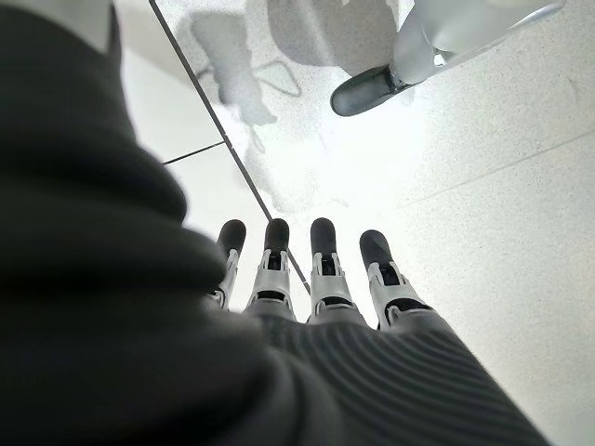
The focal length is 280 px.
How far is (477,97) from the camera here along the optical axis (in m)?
0.448

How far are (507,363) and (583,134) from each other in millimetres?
488

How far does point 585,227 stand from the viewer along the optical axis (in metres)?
0.493

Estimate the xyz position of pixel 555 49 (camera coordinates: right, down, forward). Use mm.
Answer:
(436, -272, 406)

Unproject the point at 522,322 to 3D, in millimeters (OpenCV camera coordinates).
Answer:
(522, 205, 570)

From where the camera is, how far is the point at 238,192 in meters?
0.435

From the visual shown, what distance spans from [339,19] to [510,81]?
0.955 ft

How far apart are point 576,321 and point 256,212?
705 millimetres

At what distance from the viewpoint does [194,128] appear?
387 millimetres

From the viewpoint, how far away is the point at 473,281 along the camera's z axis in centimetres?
55.5

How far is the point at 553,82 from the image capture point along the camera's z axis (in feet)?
1.388

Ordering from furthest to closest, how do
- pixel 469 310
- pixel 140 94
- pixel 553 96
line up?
pixel 469 310 → pixel 553 96 → pixel 140 94

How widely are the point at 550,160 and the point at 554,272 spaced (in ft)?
0.744

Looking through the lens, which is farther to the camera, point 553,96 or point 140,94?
point 553,96

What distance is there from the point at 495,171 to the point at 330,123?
0.302m

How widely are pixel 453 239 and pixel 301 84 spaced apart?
40.8cm

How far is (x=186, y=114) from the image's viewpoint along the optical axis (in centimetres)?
38.0

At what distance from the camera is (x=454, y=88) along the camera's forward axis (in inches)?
17.68

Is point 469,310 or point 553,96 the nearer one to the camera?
point 553,96

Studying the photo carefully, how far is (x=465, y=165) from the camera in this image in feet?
1.598

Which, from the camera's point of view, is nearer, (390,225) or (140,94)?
(140,94)

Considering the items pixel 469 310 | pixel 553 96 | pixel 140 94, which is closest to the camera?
pixel 140 94

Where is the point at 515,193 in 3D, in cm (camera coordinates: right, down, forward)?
(43.5, -5.7, 49.1)
